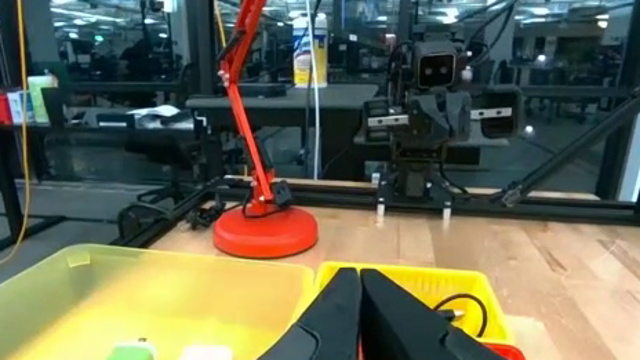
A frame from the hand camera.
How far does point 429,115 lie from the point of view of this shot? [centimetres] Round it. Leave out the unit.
53
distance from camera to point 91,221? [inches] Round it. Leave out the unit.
123
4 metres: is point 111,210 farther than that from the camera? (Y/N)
N
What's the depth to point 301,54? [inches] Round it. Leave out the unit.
56
